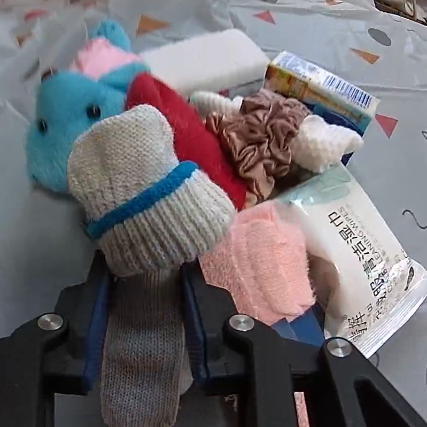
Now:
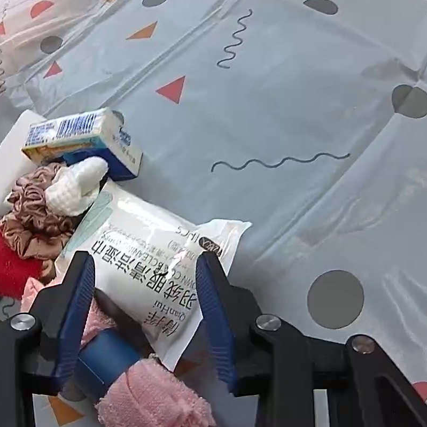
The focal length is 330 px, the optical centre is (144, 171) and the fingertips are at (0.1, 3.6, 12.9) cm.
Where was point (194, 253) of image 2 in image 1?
[404, 276]
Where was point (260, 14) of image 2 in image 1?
out of view
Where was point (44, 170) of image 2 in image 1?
[296, 104]
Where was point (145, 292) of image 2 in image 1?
[366, 289]
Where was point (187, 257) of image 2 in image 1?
[399, 277]
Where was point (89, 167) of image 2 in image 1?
[352, 138]
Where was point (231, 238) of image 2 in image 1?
[421, 282]
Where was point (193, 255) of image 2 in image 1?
[403, 278]
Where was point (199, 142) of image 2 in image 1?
[396, 182]
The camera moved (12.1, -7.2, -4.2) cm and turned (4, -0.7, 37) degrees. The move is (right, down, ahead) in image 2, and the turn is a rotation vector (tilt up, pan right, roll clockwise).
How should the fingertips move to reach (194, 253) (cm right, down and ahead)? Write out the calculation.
Same point in image 1: (404, 276)
Lens distortion: too large to triangulate
Depth ~ 16.5 cm
Right of the camera = (x - centre x) * depth / focal length = (194 - 144) * 16.5 / 330 = 2.5 cm
Down from the camera = (y - centre y) * depth / focal length = (253 - 171) * 16.5 / 330 = 4.1 cm
Offset = (right, down, depth) - fingertips = (2.5, 4.1, 16.5) - (0.1, 3.6, 12.9) = (2.4, 0.5, 3.6) cm
Between the fingers? no
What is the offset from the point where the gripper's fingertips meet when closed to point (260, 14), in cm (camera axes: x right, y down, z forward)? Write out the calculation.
Same point in image 1: out of view, so can't triangulate
Depth ~ 25.6 cm
Right of the camera ~ 10.3 cm
Down from the camera ~ -13.9 cm
Offset = (right, down, depth) - fingertips = (10.3, -13.9, 25.6) - (0.1, 3.6, 12.9) = (10.2, -17.5, 12.7) cm
Between the fingers? no
